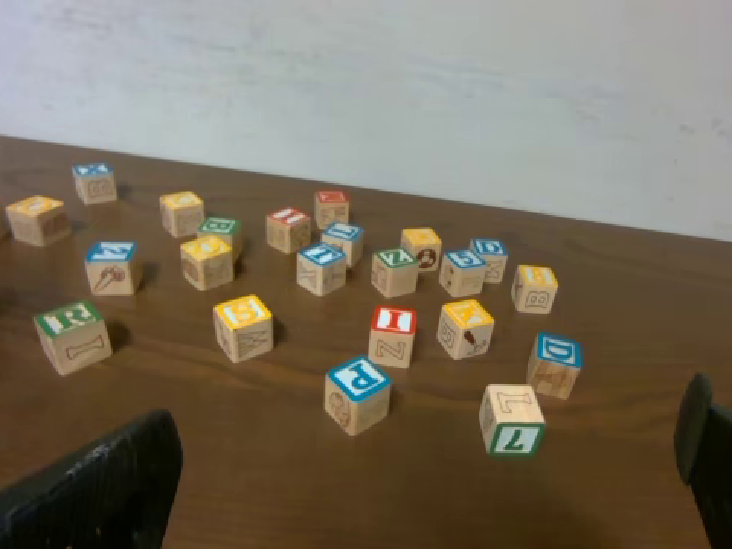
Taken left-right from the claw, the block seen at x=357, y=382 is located 0.041 meters to the left.
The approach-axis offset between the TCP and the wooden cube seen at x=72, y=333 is 0.181 meters.
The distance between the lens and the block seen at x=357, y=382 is 0.293 meters.
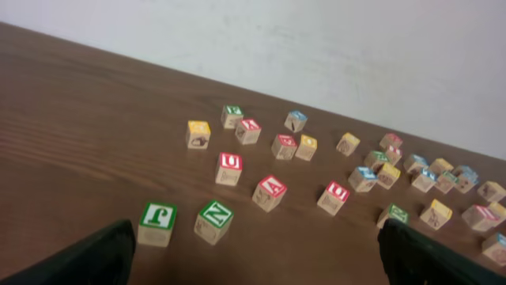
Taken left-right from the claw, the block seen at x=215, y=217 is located 0.041 meters to the left.
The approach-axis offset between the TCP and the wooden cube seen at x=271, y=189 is 0.196 meters.
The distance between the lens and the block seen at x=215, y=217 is 0.268 meters.
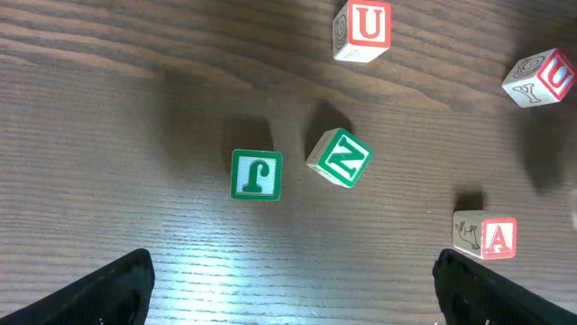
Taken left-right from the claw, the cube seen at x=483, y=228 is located 0.140 meters to the right.
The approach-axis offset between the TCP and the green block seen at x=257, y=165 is 0.088 meters.
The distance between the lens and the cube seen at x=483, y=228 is 0.210 meters.
